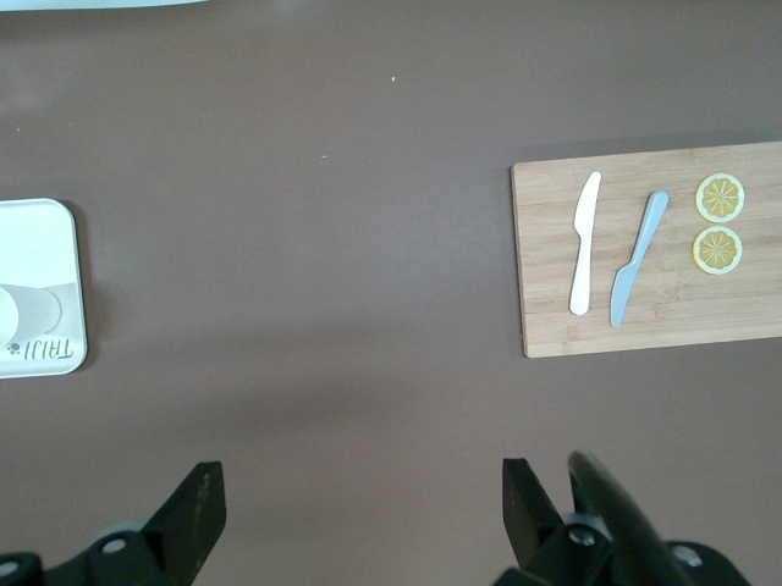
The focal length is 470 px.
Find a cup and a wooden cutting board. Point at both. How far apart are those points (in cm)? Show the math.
Cup: at (31, 310), depth ≈ 55.3 cm
Wooden cutting board: at (679, 305), depth ≈ 57.5 cm
Gap across the image ≈ 77.9 cm
Depth gap = 57.5 - 55.3 = 2.2 cm
Distance = √(gap across the image² + depth gap²) = √(77.9² + 2.2²) = 77.9 cm
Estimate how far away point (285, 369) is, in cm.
59.5
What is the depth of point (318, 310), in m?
0.59
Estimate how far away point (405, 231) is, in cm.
58.6
